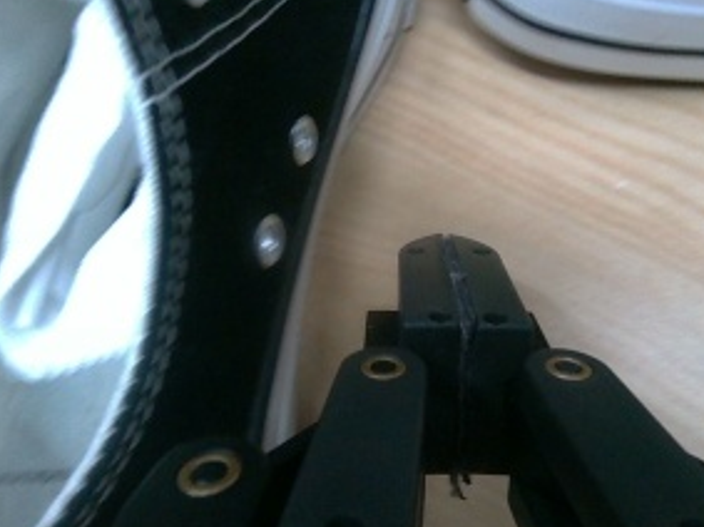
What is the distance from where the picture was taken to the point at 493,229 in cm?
13.3

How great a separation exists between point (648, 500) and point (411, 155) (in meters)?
0.109

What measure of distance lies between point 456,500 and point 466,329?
1.57 inches

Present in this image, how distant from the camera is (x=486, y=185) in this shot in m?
0.138

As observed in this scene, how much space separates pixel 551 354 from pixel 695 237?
0.256ft

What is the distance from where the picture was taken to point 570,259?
0.418ft

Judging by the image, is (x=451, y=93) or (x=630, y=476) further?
(x=451, y=93)

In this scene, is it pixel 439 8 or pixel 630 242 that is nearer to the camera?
pixel 630 242

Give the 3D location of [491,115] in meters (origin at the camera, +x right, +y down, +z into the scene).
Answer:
(0.039, -0.041, 0.147)

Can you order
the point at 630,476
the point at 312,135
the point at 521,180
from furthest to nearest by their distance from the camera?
the point at 521,180 > the point at 312,135 > the point at 630,476

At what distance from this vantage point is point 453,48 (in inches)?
6.19

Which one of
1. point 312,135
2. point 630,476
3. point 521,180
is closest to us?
point 630,476

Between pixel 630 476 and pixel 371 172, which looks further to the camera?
pixel 371 172

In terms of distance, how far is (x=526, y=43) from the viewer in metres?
0.135

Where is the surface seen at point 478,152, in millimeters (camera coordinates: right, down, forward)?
(34, -30, 142)

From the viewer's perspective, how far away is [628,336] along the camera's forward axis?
0.389ft

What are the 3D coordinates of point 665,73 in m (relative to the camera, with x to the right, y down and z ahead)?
(0.080, -0.049, 0.131)

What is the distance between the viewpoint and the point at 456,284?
88 mm

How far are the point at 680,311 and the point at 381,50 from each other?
0.316 ft

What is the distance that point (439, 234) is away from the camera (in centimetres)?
13.1

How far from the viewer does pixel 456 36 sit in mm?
159

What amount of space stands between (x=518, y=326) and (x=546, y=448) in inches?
0.71
